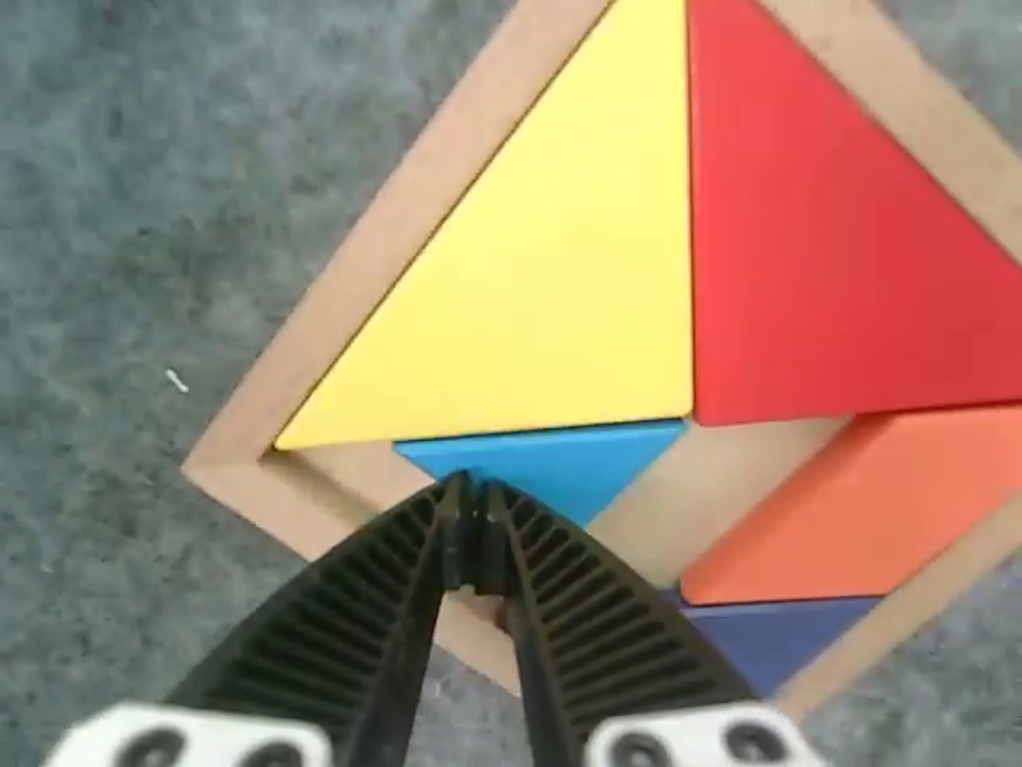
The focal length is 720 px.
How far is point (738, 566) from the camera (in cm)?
13.3
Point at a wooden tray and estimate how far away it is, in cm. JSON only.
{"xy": [401, 240], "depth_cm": 11.2}
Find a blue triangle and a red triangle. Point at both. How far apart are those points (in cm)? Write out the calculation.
Blue triangle: at (542, 453), depth ~ 12.7 cm
Red triangle: at (829, 240), depth ~ 11.2 cm
Gap in the image plane ~ 5.5 cm
Depth gap = 12.7 - 11.2 = 1.5 cm
Total distance = sqrt(gap in the image plane**2 + depth gap**2) = sqrt(5.5**2 + 1.5**2) = 5.7 cm
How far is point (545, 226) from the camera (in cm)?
11.1
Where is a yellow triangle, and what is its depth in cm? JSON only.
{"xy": [542, 272], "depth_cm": 11.4}
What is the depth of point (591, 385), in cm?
12.1
